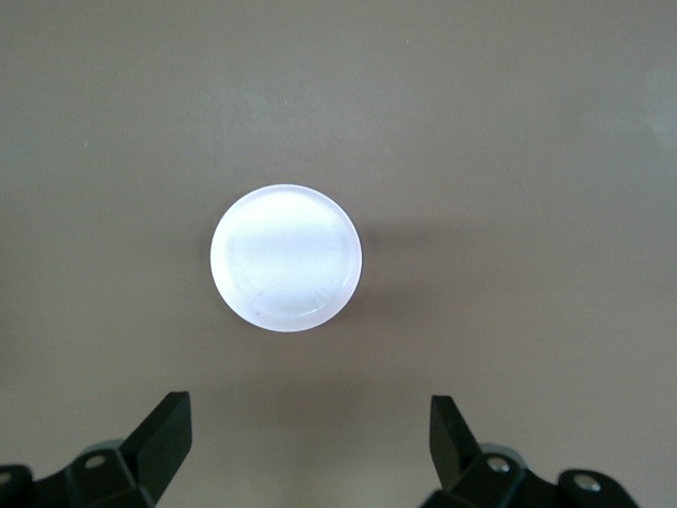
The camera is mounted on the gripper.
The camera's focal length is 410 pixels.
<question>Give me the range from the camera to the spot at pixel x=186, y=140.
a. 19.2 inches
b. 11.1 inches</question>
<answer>a</answer>
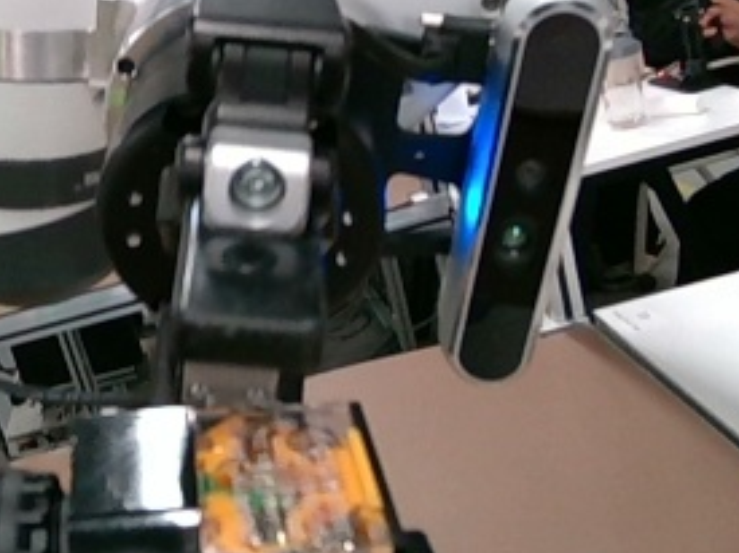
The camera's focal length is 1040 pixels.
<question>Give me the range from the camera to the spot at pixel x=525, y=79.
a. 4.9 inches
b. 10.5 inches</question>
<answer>b</answer>
